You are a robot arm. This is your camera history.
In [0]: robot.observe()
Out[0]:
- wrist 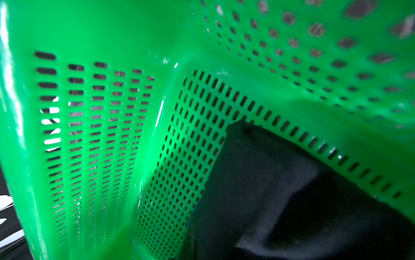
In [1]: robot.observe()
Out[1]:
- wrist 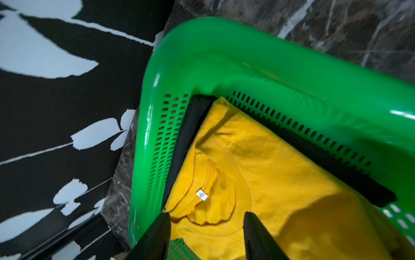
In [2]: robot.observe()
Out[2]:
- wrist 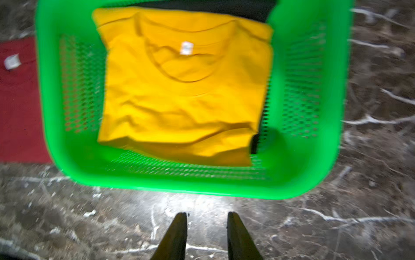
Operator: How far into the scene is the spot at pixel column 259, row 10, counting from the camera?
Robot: 215 mm.
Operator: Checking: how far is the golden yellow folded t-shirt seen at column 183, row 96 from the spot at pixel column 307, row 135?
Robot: 170 mm.
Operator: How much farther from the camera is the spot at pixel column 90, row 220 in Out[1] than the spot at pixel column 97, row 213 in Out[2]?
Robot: 278 mm.
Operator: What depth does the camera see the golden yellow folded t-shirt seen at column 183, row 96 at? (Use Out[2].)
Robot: 219 mm.
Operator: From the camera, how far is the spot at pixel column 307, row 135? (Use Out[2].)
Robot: 182 mm.
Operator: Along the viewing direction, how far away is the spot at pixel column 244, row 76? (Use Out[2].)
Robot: 212 mm.
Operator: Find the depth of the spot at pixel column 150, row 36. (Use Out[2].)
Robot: 218 mm.
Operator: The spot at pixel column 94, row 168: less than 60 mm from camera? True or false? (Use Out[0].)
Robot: False.
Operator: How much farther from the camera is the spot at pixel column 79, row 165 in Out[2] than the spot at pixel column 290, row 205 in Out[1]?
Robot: 38 mm.
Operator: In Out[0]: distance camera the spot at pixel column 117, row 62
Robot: 86 mm.
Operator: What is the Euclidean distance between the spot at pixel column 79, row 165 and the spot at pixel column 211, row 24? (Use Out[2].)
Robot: 254 mm.
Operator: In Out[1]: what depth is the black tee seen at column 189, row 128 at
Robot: 182 mm.
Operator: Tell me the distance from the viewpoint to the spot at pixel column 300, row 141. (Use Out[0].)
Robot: 104 mm.
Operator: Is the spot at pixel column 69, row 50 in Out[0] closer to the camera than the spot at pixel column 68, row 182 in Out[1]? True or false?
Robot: True.
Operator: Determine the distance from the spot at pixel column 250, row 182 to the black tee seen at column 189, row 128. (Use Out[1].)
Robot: 92 mm.
